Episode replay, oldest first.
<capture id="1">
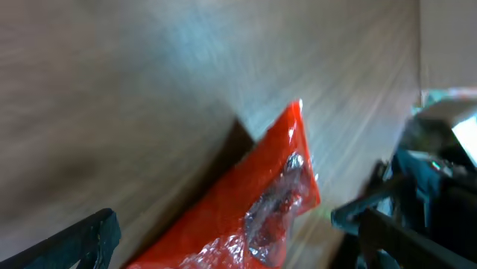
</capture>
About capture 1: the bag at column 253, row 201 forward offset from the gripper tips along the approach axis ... 0.040 m.
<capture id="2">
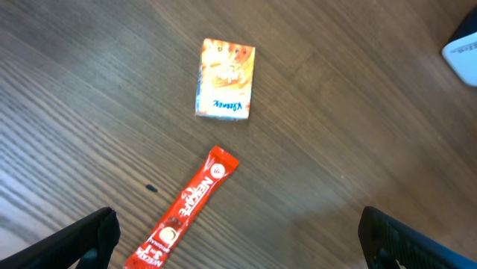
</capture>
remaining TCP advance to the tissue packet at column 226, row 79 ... 0.168 m.
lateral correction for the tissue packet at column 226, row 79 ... Left.
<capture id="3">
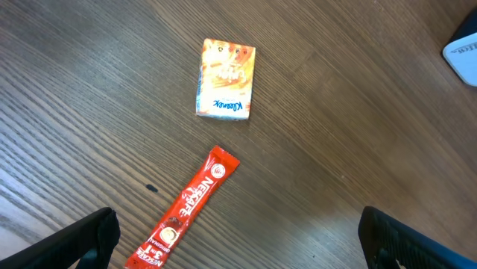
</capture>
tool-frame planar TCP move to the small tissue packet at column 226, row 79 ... 0.012 m left, 0.016 m up.
